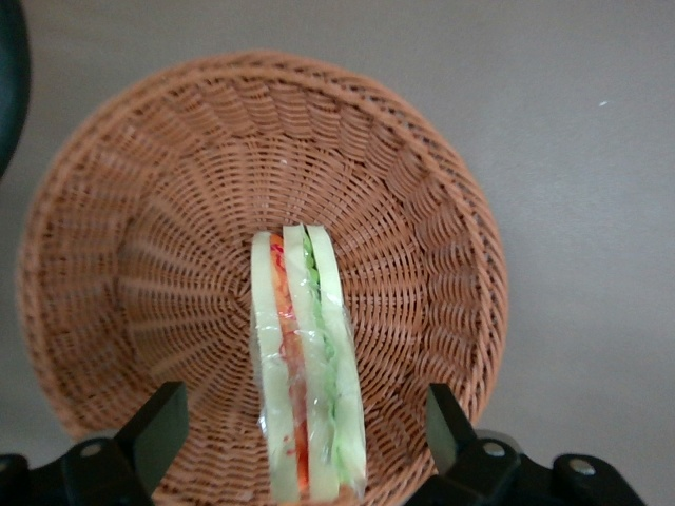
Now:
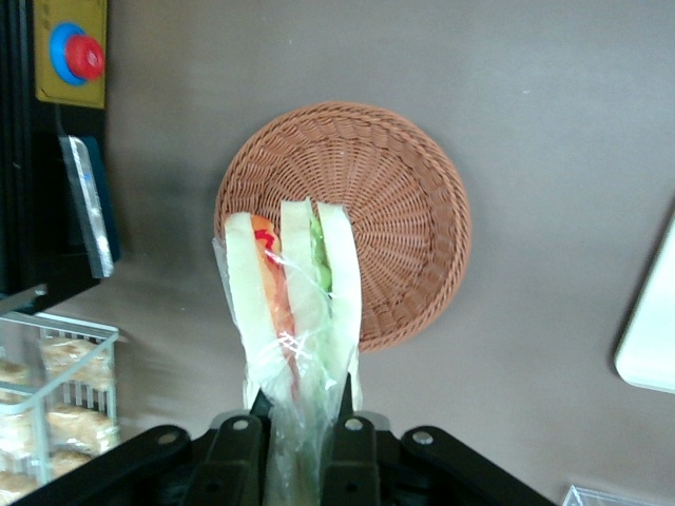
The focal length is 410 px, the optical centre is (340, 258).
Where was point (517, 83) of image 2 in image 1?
[590, 85]
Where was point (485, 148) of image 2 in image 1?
[529, 185]
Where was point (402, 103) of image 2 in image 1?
[397, 93]
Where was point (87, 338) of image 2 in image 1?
out of view
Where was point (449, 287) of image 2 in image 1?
hidden
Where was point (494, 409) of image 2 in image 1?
out of view
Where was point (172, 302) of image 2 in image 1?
out of view
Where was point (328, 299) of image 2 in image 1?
moved
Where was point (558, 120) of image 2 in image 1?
[652, 155]
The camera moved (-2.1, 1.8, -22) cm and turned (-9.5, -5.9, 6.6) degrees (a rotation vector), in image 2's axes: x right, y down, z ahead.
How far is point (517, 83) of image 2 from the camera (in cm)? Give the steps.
Match in image 1: (590, 85)
Lens distortion: small
Corrected for the turn = (590, 85) rotated by (9.5, 5.9, -6.6) degrees = (652, -56)
Parallax in y = -56 − 83 = -139 px
Pixels from centre = -56 − 258 = -314 px
Depth = (focal length × move down − pixels from centre × move ahead) ÷ parallax = (410 × 1.8 − (-314) × (-22)) ÷ (-139) = (738 − 6908) ÷ (-139) = -6170 ÷ (-139) = 44.4 cm
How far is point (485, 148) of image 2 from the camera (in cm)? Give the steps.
Match in image 1: (529, 185)
Lens distortion: small
Corrected for the turn = (529, 185) rotated by (9.5, 5.9, -6.6) degrees = (579, 79)
Parallax in x = 579 − 485 = 94 px
Pixels from centre = 579 − 340 = 239 px
Depth = (focal length × move right − pixels from centre × move ahead) ÷ parallax = (410 × (-2.1) − 239 × (-22)) ÷ 94 = (-861 − (-5258)) ÷ 94 = 4397 ÷ 94 = 46.8 cm
